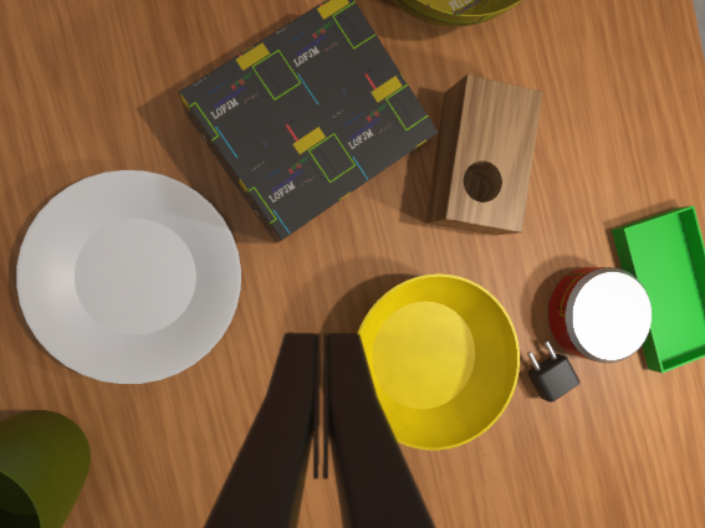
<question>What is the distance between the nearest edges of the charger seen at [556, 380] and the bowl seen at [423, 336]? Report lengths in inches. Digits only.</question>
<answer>1.4</answer>
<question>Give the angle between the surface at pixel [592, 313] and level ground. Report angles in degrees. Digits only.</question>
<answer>0</answer>
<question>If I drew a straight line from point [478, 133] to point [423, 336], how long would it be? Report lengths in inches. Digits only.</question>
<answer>6.9</answer>
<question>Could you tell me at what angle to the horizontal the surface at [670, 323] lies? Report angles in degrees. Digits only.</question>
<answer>0</answer>
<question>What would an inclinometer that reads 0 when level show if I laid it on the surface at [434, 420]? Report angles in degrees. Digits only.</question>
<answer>50</answer>
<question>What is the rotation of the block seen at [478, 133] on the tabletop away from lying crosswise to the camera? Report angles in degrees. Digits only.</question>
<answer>81</answer>
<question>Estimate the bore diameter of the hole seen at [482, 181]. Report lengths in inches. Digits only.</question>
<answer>1.3</answer>
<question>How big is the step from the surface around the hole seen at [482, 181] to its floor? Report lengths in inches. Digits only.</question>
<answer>1.4</answer>
